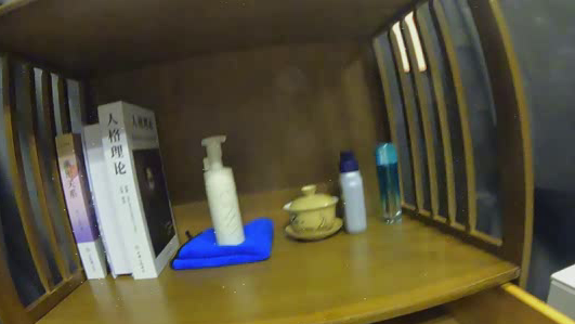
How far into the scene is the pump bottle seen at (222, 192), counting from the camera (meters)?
0.497
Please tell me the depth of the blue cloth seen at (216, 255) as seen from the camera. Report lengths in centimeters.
45.0
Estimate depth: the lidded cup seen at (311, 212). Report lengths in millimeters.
499
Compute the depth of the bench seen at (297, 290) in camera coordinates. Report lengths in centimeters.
34.2
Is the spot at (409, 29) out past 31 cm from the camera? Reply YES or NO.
YES.
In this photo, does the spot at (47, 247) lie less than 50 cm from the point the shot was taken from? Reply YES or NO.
YES.
